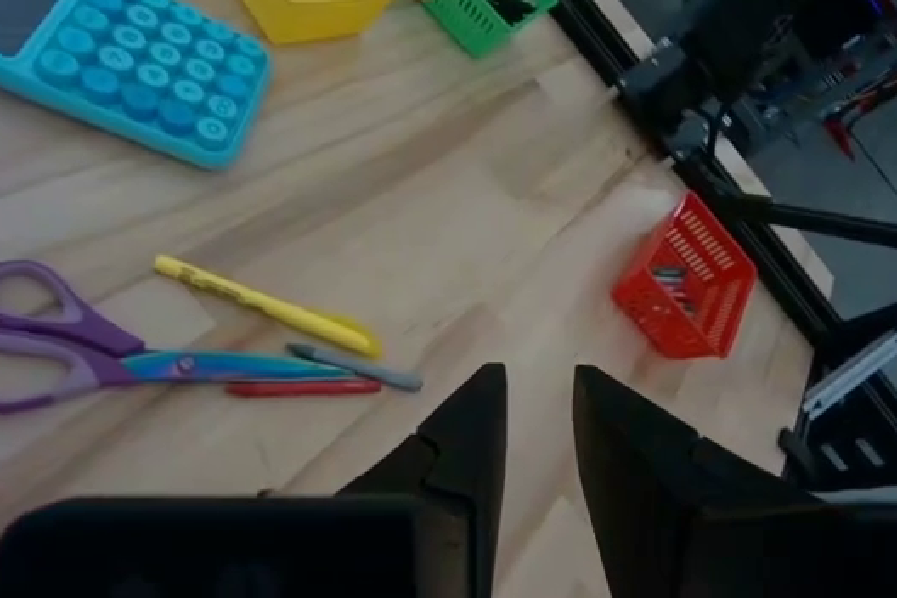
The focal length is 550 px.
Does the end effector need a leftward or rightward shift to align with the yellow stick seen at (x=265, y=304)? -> Left
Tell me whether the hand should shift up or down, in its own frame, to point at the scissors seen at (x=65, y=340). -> Down
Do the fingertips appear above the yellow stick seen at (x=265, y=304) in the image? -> No
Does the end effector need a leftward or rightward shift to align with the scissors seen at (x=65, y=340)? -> Left
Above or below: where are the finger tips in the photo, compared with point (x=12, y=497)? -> Above
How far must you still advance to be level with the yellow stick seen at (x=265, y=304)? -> Approx. 0.205 meters
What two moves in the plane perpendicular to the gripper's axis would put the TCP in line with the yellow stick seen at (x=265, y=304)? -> 0.145 meters left, 0.059 meters down
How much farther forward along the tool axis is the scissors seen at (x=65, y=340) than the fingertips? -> Approx. 0.142 meters
